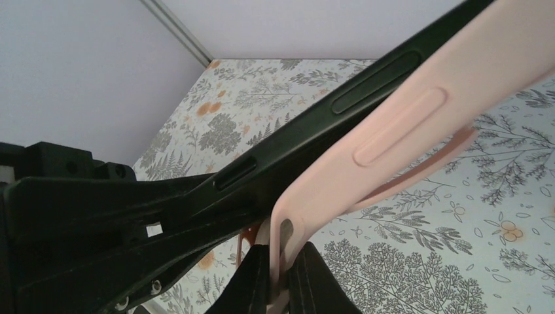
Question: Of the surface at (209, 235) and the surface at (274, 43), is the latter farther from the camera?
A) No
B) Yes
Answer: B

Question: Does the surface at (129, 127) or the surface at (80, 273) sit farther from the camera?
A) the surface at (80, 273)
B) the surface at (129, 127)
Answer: B

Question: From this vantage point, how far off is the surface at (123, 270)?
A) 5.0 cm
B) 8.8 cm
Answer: B

